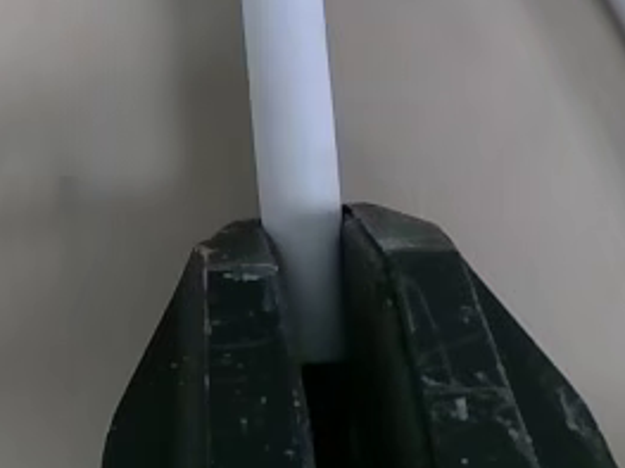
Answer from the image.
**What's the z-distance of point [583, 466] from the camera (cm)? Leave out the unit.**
6.7

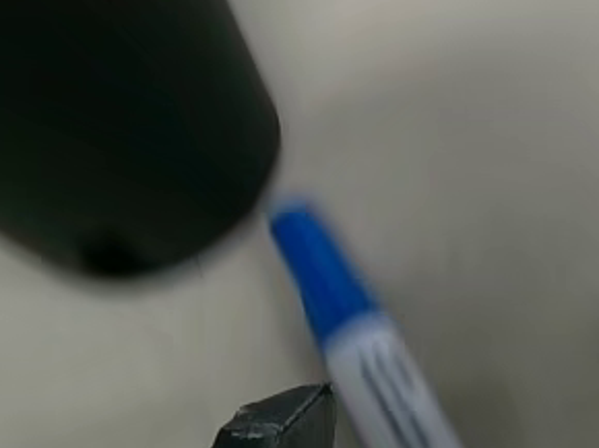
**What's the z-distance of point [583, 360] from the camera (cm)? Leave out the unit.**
12.7

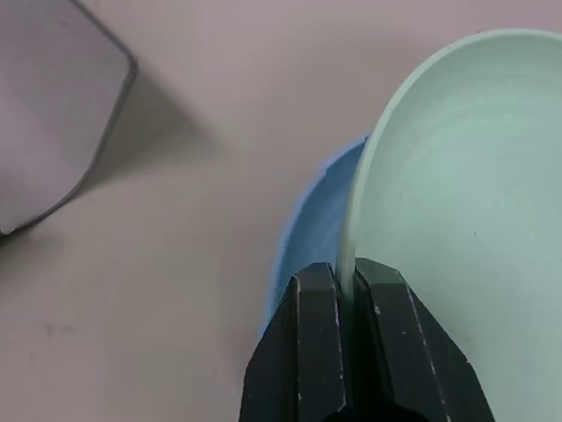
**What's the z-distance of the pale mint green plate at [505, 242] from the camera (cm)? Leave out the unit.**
13.9

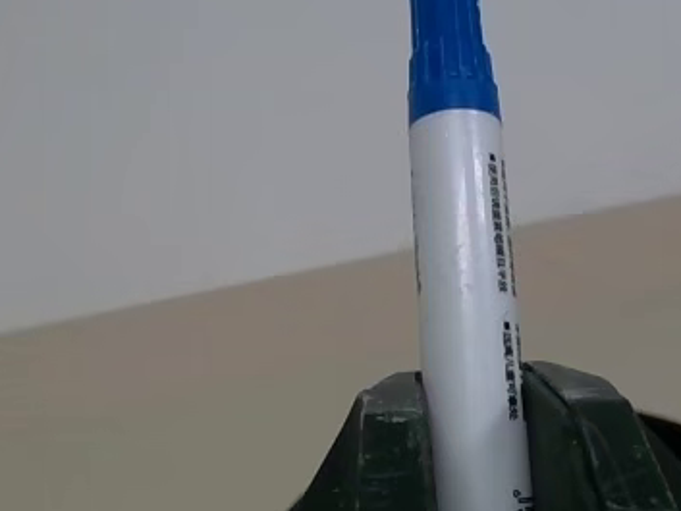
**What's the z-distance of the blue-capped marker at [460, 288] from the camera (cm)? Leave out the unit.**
9.5

